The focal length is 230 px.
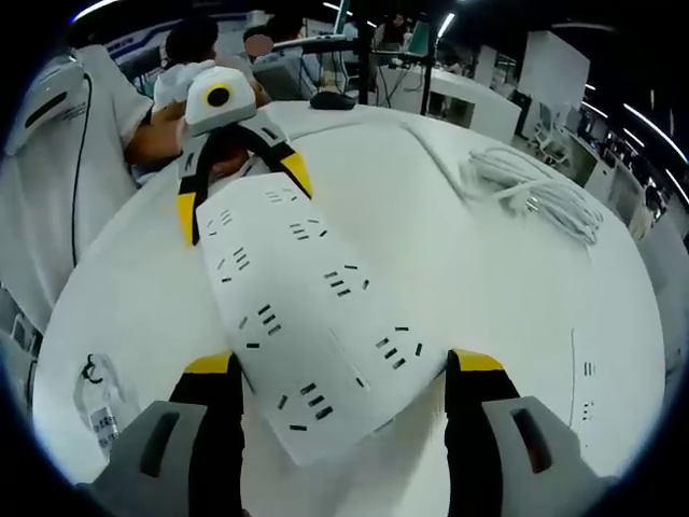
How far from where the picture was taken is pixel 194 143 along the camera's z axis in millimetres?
177

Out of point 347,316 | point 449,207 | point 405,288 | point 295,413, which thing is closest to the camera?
point 295,413

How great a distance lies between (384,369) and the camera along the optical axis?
9.0cm

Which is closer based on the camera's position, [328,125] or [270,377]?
[270,377]

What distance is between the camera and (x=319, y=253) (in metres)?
0.130

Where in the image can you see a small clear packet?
(99, 415)

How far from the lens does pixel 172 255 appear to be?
166 mm

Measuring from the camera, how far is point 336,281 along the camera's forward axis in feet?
0.391

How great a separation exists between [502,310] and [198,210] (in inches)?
10.12

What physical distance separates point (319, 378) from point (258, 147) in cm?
22.0

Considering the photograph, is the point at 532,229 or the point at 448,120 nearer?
the point at 532,229

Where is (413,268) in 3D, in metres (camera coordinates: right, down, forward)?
(0.051, 0.008, 0.162)

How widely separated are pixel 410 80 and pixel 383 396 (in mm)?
1902

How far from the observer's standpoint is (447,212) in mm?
203

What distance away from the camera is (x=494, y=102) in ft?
3.917

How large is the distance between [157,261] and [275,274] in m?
0.145

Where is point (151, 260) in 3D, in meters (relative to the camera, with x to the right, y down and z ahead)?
(-0.189, 0.002, 0.163)

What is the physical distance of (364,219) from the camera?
19.4cm
